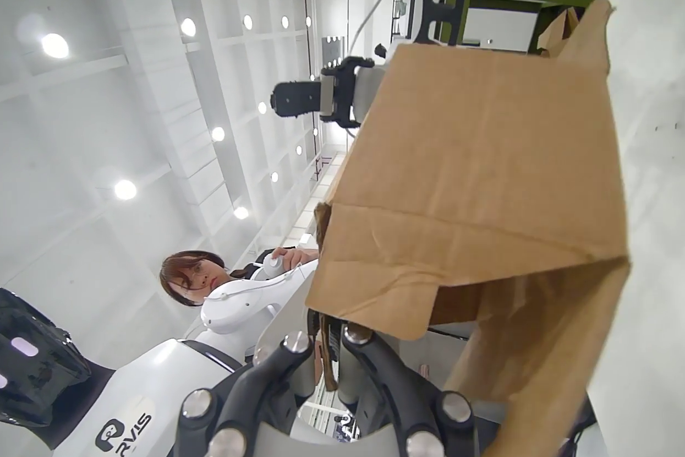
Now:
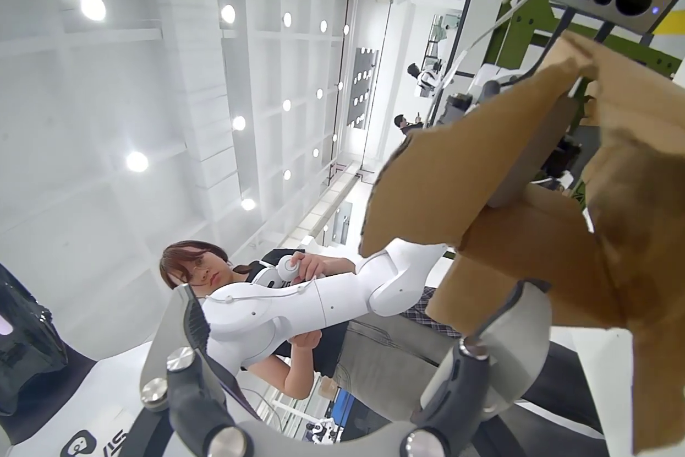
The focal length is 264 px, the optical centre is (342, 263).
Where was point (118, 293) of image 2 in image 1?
[131, 319]
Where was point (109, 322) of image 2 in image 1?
[127, 349]
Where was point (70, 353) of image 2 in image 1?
[92, 367]
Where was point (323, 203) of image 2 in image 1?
[314, 199]
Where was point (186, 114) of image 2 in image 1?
[164, 134]
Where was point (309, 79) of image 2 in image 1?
[280, 78]
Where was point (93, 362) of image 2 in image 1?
[113, 370]
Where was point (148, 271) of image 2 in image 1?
[156, 294]
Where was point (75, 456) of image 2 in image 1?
[108, 441]
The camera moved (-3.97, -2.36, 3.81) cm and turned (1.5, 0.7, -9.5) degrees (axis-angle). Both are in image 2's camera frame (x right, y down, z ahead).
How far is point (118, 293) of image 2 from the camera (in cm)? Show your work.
Same point in image 1: (131, 319)
Lens distortion: too large to triangulate
Estimated depth ~ 349.5 cm
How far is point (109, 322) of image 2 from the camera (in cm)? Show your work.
Same point in image 1: (127, 349)
Lens distortion: too large to triangulate
Estimated depth ~ 348.7 cm
